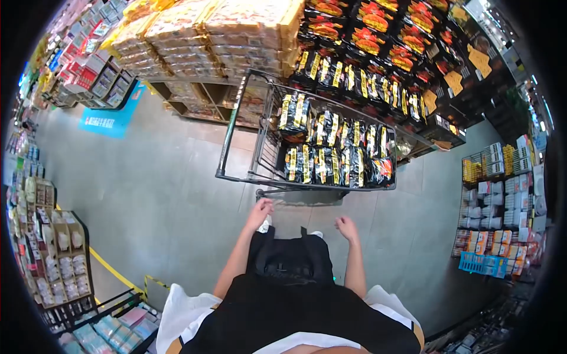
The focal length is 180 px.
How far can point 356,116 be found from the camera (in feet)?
2.96

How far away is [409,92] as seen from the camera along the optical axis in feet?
2.45

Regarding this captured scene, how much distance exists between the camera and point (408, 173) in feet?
5.04

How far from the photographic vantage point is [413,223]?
1425 millimetres

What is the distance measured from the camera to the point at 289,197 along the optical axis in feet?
4.93

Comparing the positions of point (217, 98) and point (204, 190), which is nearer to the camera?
point (217, 98)

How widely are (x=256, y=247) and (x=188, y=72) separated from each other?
0.96 meters

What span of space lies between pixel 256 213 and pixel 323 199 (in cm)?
102.6

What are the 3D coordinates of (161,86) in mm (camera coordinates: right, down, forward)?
(-916, -687, 1038)

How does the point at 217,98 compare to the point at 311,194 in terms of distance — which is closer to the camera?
the point at 217,98

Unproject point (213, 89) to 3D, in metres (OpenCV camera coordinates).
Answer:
(-0.435, -0.557, 1.013)

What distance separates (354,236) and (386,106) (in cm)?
64.1

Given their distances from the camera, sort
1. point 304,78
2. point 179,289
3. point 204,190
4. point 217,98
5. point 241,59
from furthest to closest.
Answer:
point 204,190 > point 217,98 > point 304,78 > point 241,59 > point 179,289

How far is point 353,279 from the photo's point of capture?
0.46 metres

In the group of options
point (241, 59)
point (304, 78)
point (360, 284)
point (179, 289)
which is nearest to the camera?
point (179, 289)

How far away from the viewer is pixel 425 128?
0.73 metres

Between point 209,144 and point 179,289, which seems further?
point 209,144

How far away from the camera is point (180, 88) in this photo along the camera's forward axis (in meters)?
1.03

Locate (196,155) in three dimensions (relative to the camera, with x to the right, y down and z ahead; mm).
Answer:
(-754, -189, 1488)

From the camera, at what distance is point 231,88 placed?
1100 millimetres

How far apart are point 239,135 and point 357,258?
1.28 metres

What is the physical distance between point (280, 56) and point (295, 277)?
0.73 meters

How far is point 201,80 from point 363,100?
0.89m
